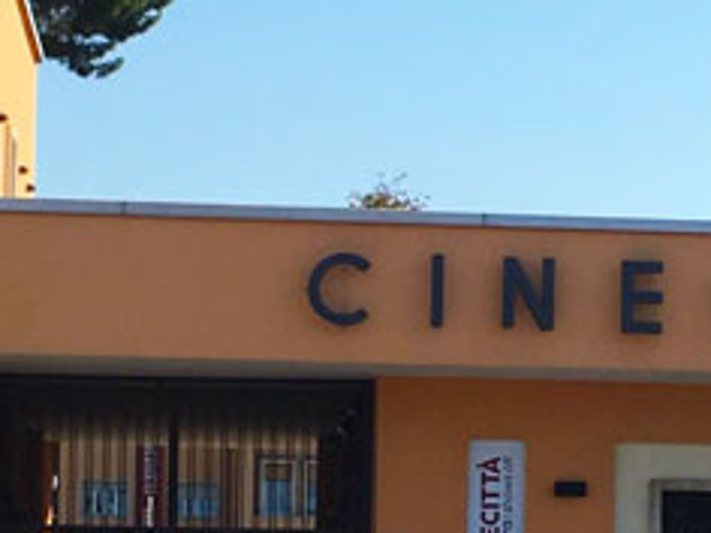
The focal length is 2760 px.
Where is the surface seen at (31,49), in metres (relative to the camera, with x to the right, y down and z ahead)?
(-3.63, -2.45, 31.87)

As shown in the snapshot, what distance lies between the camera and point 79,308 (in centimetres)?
2252

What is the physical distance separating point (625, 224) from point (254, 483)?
165 inches

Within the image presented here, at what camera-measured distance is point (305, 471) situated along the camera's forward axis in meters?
24.3

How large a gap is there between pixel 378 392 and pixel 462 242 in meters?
2.04

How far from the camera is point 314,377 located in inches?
950

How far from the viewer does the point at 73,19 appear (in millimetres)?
41779

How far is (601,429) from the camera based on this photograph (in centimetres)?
2383

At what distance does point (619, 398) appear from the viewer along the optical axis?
78.2 feet

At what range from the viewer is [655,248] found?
22.6 m

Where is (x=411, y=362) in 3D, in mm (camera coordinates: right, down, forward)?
(454, 785, 22604)

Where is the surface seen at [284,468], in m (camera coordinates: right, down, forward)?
(-0.61, 1.76, 24.33)

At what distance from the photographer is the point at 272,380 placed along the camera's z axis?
24199mm

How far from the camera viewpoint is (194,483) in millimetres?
24248

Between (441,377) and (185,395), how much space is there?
2.26 metres
